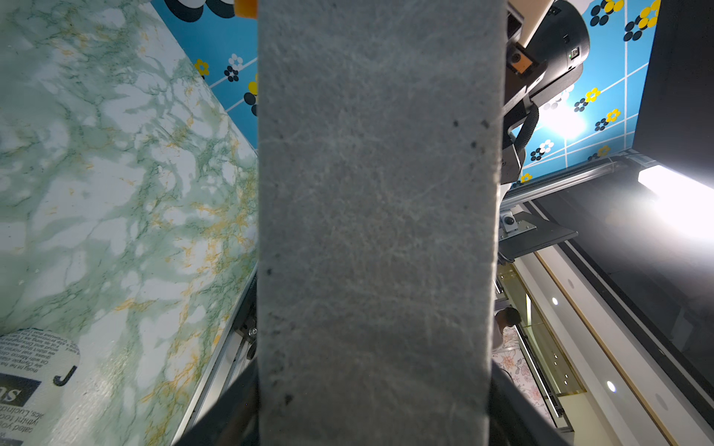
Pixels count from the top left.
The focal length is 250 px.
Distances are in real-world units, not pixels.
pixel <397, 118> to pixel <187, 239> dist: 17.9 in
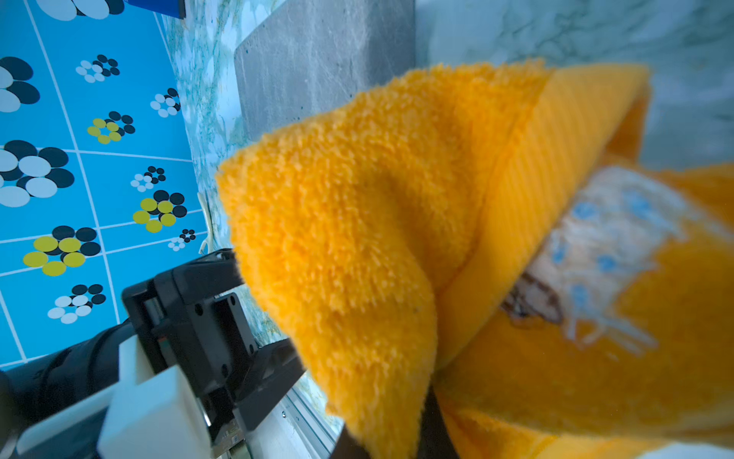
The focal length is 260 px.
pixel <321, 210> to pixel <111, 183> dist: 29.1 in
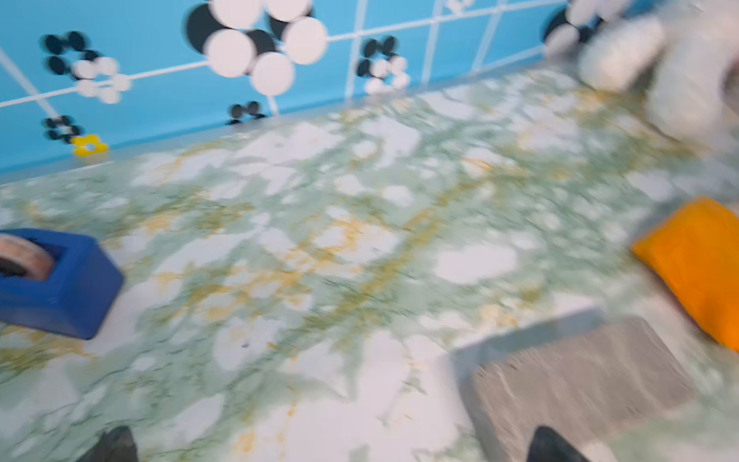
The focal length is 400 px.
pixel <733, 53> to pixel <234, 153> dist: 24.7 in
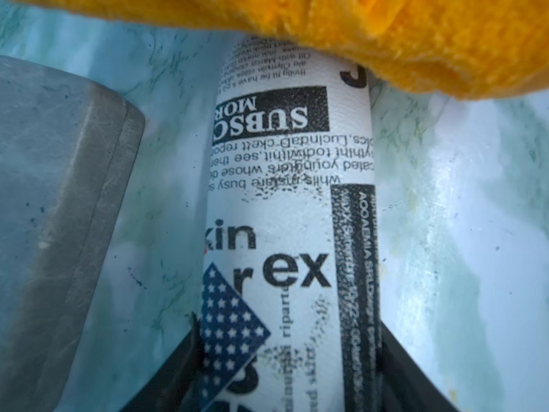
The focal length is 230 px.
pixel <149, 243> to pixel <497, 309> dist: 6.8 in
